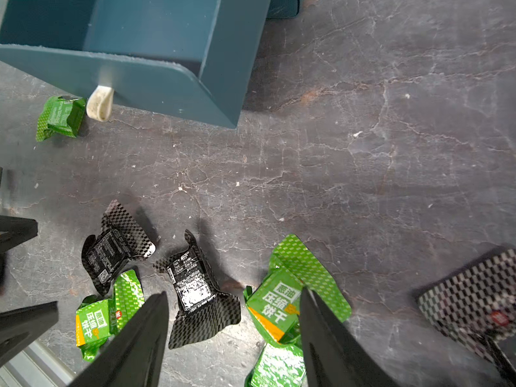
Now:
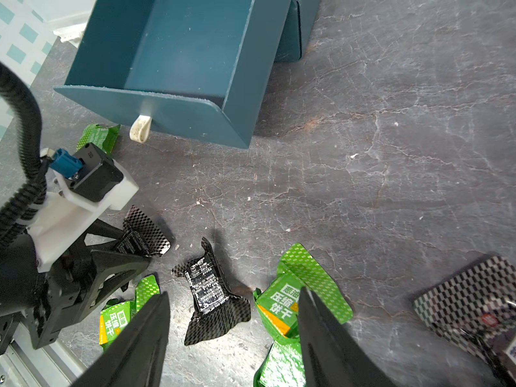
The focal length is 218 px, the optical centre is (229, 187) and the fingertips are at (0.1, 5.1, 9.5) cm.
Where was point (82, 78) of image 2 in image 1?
[17, 36]
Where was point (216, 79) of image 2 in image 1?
[194, 38]
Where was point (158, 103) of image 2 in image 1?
[118, 69]
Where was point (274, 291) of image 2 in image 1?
[267, 291]
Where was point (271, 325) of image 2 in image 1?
[264, 330]
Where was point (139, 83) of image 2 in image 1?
[100, 44]
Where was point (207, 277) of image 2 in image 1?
[192, 273]
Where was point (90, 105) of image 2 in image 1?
[33, 71]
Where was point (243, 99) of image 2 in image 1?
[227, 65]
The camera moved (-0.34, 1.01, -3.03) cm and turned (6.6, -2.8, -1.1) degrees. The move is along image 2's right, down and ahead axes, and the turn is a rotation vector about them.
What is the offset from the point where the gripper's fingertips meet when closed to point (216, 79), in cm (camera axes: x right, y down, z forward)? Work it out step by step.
Match in image 1: (194, 38)
Lens distortion: small
Corrected for the turn = (194, 38) rotated by (-6.6, 2.8, 1.1) degrees = (209, 73)
Disparity in x = 209 - 216 = -7 px, too small to triangulate
Depth by eye ≈ 21.3 cm
Right of the camera ≈ -1.3 cm
Down from the camera ≈ -9.9 cm
Offset = (right, down, depth) - fingertips = (-1.3, -9.9, 21.3) - (0.1, 5.1, 9.5) = (-1.4, -15.0, 11.8) cm
Between the fingers? no
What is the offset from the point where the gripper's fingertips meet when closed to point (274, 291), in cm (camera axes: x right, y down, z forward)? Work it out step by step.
Match in image 1: (267, 291)
Lens distortion: small
Corrected for the turn = (267, 291) rotated by (-6.6, 2.8, 1.1) degrees = (279, 326)
Disparity in y = 326 - 291 = 35 px
Pixels from centre = 326 - 187 = 139 px
Depth = (focal length * move down - pixels from centre * move ahead) / disparity = (218 * 1.01 - 139 * (-3.03)) / 35 = (220.18 - (-421.17)) / 35 = 641.35 / 35 = 18.3 cm
Right of the camera ≈ 3.8 cm
Down from the camera ≈ 8.2 cm
Offset = (right, down, depth) - fingertips = (3.8, 8.2, 18.3) - (0.1, 5.1, 9.5) = (3.7, 3.1, 8.8) cm
Between the fingers? no
